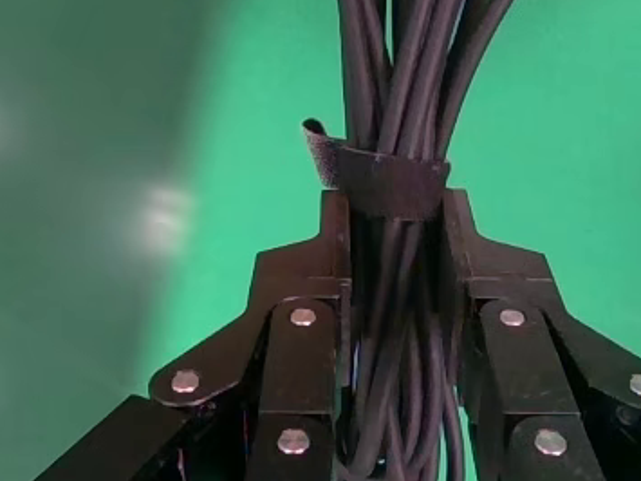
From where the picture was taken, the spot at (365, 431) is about 0.156 metres away.
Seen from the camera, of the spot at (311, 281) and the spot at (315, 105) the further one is the spot at (315, 105).
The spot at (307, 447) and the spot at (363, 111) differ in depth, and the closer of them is the spot at (307, 447).
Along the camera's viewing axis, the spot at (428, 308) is 0.153 metres out.
